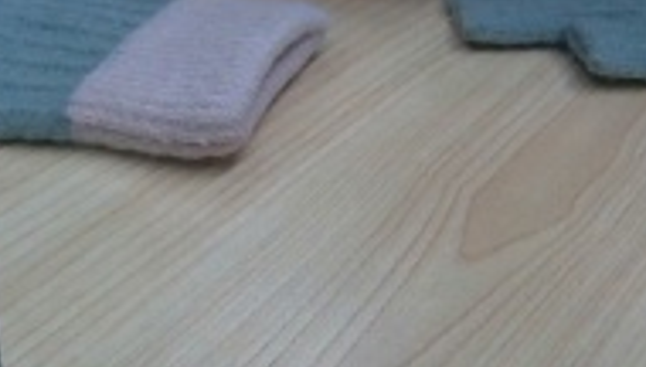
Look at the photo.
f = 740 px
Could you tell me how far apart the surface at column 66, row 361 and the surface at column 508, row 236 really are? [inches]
4.3 inches
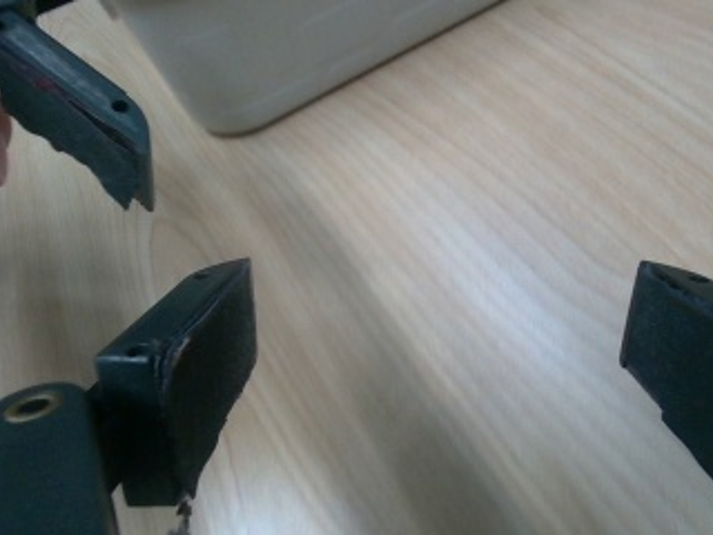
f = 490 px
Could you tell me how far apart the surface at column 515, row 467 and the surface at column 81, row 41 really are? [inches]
14.5 inches
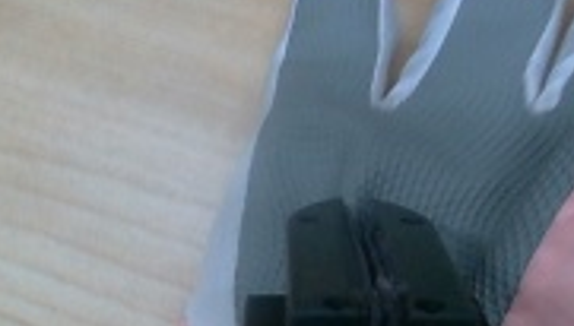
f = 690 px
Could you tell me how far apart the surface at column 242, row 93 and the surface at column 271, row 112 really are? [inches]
0.8 inches
